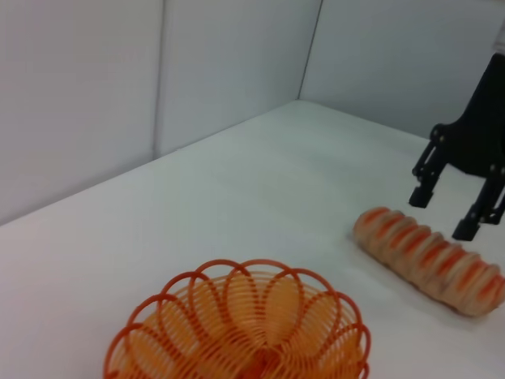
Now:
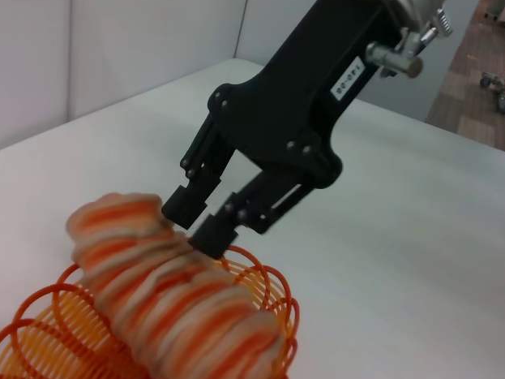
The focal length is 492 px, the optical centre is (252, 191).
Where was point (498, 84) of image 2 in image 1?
out of view
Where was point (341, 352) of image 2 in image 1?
[408, 374]
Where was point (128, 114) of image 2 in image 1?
[205, 152]
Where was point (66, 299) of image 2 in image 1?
[165, 308]
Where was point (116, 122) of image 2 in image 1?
[195, 160]
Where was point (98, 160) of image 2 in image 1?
[181, 192]
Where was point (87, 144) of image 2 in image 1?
[171, 179]
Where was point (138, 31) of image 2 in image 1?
[216, 78]
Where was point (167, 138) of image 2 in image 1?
[240, 173]
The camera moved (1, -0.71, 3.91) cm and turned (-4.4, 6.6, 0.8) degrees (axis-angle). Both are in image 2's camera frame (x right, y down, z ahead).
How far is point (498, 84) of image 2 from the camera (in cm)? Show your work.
Same point in image 1: out of view, so can't triangulate
Depth by eye ≈ 273.5 cm
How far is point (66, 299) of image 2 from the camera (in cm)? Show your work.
Same point in image 1: (165, 308)
Lens distortion: small
With the camera's turn undone = (165, 308) rotated by (4.4, -6.6, -0.8) degrees = (108, 273)
Disparity in x = 108 - 66 = 42 px
Pixels from centre = 108 - 252 = -144 px
Depth = (focal length × move right - pixels from centre × move ahead) / disparity = (492 × 1 - (-144) × 3.91) / 42 = (492 - (-563.04)) / 42 = 1055.04 / 42 = 25.1 cm
